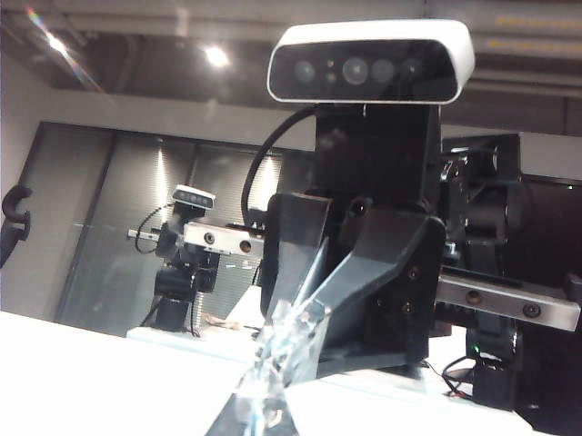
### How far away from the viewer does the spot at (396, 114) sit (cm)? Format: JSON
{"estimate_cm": 15.7}

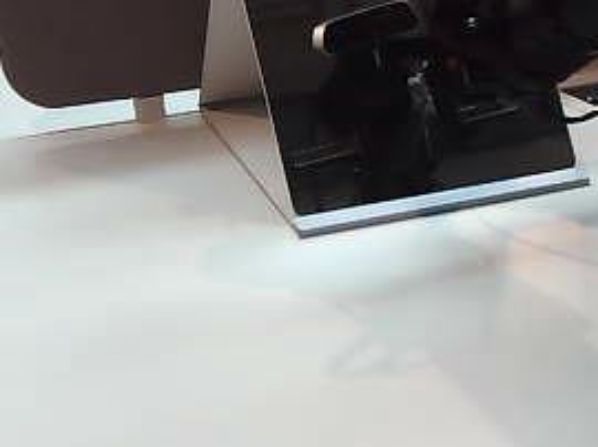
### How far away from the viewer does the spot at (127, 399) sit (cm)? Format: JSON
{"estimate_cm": 43.1}

